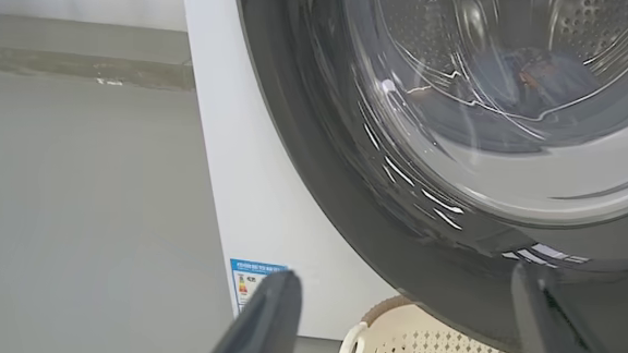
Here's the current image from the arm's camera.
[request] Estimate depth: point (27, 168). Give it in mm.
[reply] 1067 mm
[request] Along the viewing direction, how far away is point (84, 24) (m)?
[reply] 1.472 m
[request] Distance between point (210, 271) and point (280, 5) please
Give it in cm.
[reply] 47.7 cm
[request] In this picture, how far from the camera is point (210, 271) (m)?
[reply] 0.800 m
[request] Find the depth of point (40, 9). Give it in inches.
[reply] 57.3 in
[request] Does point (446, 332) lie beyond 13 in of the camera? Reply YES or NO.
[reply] YES
